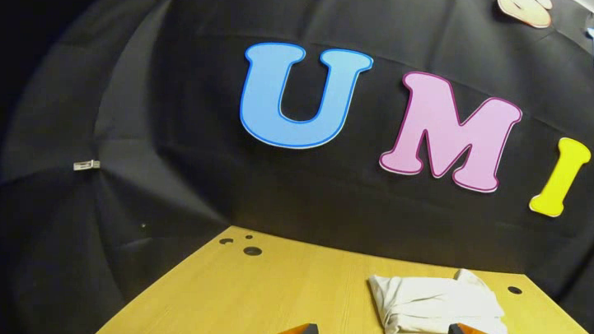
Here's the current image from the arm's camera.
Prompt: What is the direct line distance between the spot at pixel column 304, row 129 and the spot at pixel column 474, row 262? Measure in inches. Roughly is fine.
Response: 28 inches

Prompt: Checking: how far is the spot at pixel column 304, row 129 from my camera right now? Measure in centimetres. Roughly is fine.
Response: 68 centimetres

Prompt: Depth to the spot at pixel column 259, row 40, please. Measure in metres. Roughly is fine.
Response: 0.66 metres

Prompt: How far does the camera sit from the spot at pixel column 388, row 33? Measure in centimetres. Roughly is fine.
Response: 58 centimetres

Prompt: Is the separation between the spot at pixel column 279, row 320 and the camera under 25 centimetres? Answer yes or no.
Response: No

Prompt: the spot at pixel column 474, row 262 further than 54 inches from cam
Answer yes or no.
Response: No

